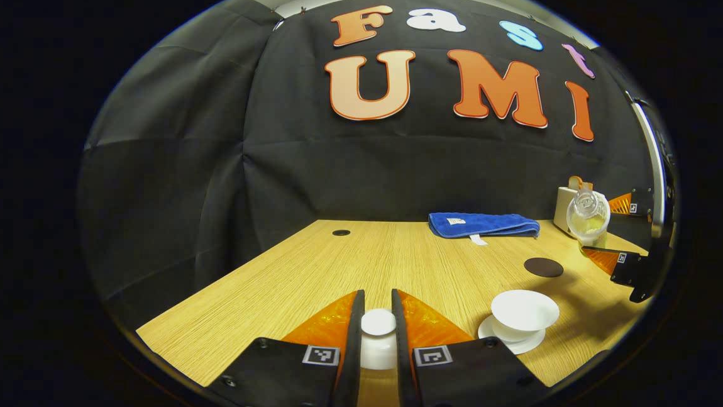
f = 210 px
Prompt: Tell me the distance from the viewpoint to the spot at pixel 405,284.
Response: ~32.6cm.

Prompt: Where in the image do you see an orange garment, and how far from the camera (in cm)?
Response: I can't spot any orange garment.

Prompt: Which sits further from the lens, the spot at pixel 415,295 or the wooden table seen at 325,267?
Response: The wooden table seen at 325,267.

